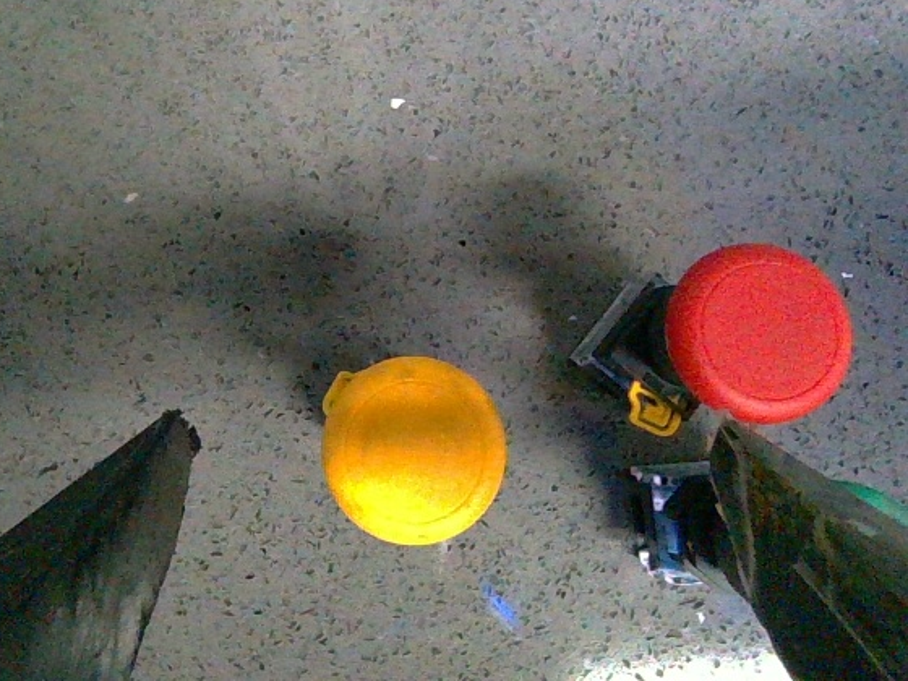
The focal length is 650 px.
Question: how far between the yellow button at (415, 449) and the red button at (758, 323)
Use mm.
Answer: 76 mm

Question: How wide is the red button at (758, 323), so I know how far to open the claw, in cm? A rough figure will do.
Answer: 4 cm

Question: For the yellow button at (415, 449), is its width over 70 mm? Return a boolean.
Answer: false

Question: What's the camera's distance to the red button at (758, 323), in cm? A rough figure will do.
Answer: 13 cm

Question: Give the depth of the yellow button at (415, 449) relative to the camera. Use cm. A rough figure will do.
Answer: 13 cm

